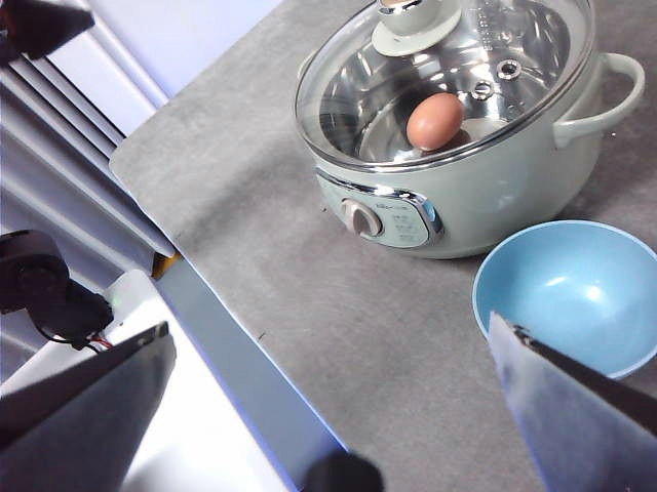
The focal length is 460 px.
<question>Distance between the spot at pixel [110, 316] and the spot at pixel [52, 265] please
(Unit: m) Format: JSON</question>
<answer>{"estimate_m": 0.105}</answer>
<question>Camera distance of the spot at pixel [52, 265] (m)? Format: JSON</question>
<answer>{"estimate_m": 0.487}</answer>
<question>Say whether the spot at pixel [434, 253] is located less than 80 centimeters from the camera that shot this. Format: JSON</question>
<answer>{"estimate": true}</answer>
